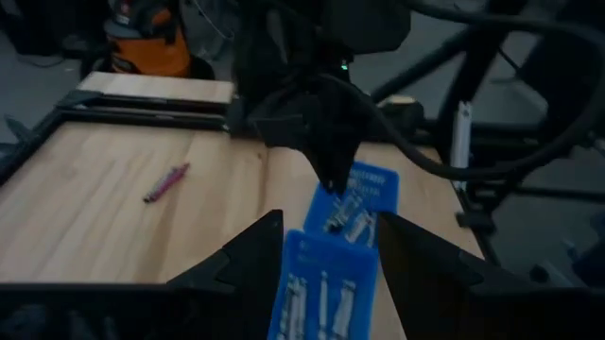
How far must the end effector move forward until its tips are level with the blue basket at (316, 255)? 23.9 centimetres forward.
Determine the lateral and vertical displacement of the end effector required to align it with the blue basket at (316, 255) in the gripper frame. 0.4 centimetres right; 18.0 centimetres down.
